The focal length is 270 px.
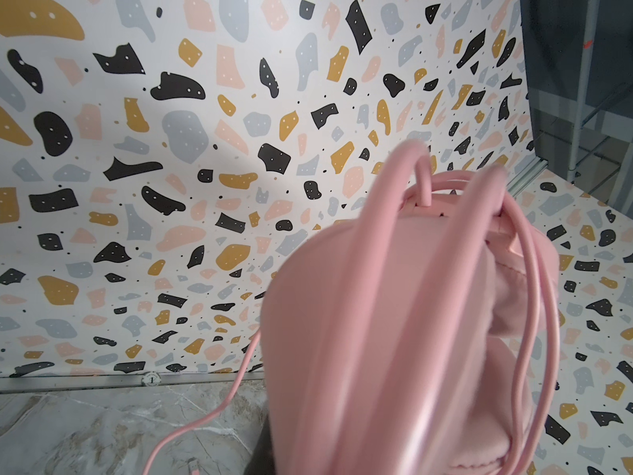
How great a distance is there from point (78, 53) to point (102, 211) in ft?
0.55

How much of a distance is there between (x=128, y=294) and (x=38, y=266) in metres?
0.12

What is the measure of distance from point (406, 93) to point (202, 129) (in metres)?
0.34

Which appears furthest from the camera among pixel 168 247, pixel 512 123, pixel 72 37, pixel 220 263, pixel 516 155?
pixel 516 155

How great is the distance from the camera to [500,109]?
612mm

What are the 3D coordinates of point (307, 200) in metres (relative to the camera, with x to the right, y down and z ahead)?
(-0.018, -0.063, 0.497)

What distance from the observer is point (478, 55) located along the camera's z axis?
49.5 cm

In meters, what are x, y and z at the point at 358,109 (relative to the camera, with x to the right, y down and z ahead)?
(0.065, -0.190, 0.437)

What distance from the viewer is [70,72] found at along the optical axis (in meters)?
0.25

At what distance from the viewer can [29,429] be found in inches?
14.35

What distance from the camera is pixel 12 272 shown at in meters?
0.32

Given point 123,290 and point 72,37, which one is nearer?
point 72,37

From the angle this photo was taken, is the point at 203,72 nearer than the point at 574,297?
Yes

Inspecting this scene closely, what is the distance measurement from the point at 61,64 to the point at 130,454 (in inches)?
21.34

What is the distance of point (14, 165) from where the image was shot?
26.5 centimetres

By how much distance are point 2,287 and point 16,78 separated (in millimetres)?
258

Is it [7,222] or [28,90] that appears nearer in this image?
[28,90]

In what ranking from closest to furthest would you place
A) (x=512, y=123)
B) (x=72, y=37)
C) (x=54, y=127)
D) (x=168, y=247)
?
(x=72, y=37) → (x=54, y=127) → (x=168, y=247) → (x=512, y=123)

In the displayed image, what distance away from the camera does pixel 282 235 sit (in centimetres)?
51.9

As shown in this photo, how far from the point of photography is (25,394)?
0.39 m

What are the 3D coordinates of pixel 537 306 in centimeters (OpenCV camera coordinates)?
(9.3, 2.7, 11.6)

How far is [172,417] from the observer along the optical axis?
516 millimetres
